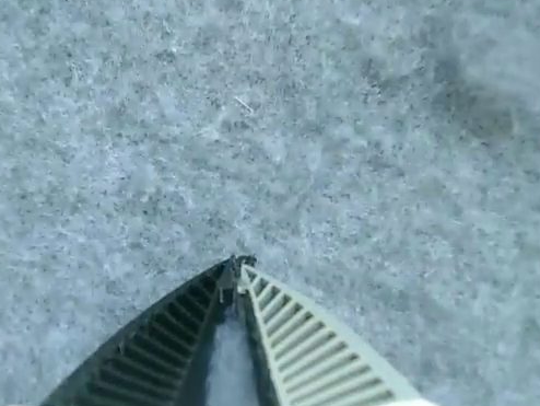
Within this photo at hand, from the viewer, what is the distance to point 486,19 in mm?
130

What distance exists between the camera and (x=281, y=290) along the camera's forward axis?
115 millimetres

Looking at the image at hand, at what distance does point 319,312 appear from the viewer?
10.7cm

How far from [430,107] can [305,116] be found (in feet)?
0.106

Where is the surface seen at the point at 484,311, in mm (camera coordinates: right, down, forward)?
(55, 28, 128)

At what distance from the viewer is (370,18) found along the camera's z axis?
133mm

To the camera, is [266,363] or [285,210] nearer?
[266,363]

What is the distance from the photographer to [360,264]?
13.1 centimetres

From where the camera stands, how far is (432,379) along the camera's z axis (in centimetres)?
12.9

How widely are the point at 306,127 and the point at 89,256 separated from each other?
7.0 cm

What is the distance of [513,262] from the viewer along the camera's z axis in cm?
12.8

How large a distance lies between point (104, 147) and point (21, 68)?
0.113 feet

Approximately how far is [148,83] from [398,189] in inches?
2.93

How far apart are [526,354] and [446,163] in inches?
2.04

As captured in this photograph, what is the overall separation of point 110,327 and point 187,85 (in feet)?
0.231

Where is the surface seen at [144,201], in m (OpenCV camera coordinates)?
(-0.035, 0.000, 0.136)

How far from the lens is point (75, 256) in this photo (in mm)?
138

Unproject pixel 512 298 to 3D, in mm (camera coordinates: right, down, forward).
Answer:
(61, 24, 127)

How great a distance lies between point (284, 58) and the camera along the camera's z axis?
0.134m

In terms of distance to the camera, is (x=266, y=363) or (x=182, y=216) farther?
(x=182, y=216)

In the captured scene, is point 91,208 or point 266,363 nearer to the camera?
point 266,363
